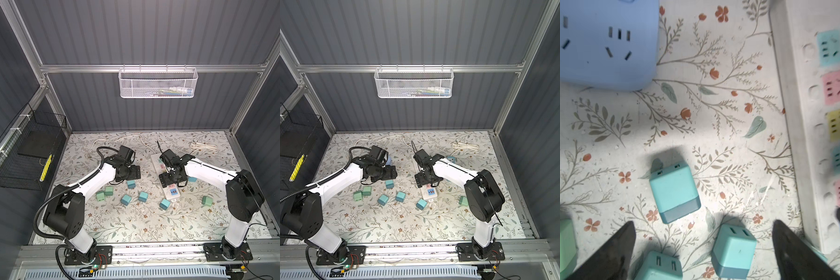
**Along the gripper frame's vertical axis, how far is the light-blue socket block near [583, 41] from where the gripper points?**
That's 9.7 centimeters up, gripper frame.

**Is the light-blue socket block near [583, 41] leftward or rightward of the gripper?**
Easy: left.

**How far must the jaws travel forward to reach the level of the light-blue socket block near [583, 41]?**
Still 7.6 centimeters.

